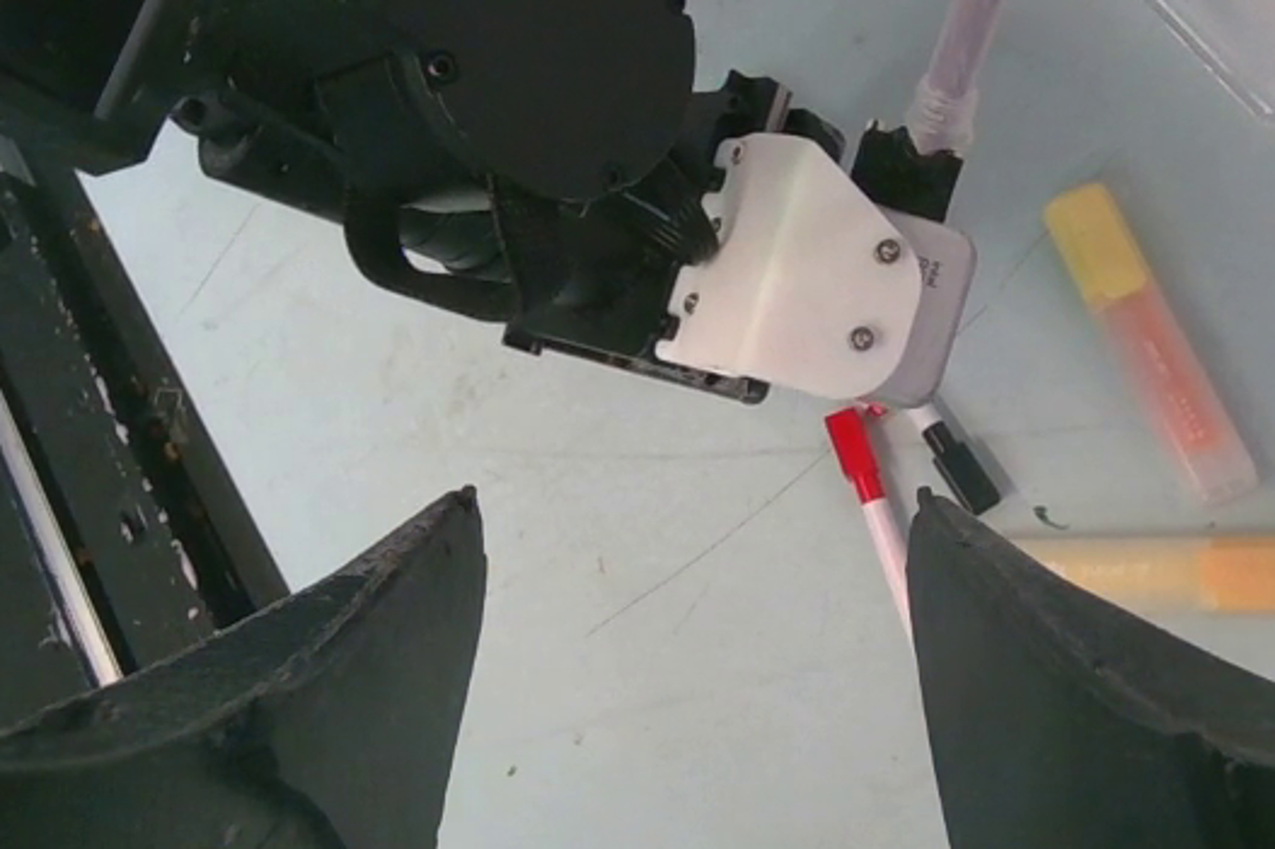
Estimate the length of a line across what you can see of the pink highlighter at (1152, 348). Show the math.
True size ≈ 11.5 cm
Edges: (1070, 194), (1231, 497)
Size in pixels = √((1231 − 1070)² + (497 − 194)²) = 343 px
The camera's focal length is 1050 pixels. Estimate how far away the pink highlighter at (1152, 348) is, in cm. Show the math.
Distance = focal length × true size / size in pixels = 1050 × 11.5 / 343 = 35.2 cm
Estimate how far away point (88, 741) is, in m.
0.066
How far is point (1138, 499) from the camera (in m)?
0.347
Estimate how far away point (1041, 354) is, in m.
0.368
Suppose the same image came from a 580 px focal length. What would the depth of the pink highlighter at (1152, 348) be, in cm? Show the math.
Distance = focal length × true size / size in pixels = 580 × 11.5 / 343 = 19.4 cm
